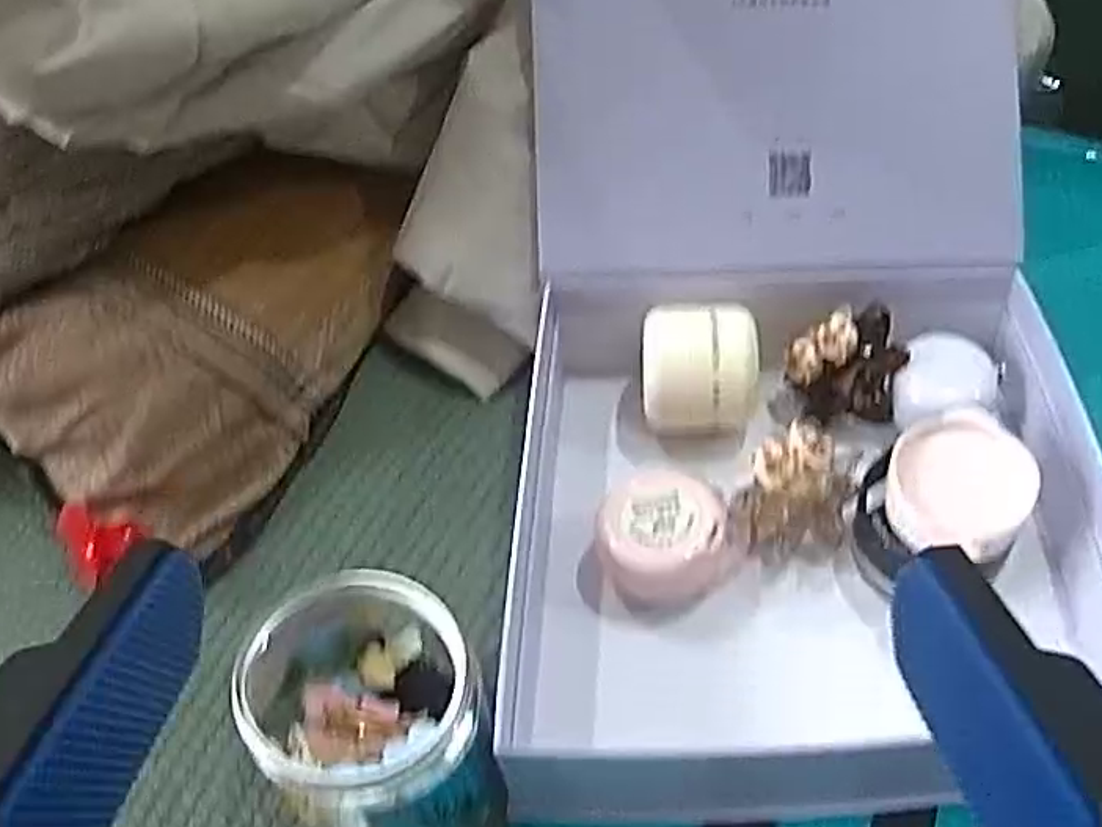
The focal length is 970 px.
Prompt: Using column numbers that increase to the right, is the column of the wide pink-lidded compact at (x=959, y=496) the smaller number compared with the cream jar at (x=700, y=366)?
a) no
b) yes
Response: a

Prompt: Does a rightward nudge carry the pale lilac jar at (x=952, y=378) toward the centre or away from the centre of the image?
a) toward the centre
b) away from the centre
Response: b

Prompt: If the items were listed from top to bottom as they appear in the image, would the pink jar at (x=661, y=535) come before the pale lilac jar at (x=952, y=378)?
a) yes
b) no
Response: b

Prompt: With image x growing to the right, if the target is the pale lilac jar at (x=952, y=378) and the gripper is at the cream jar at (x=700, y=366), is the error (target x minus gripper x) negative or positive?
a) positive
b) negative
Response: a

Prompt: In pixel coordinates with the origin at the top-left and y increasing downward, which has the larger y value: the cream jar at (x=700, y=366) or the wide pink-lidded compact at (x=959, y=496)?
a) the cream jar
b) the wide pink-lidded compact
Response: b

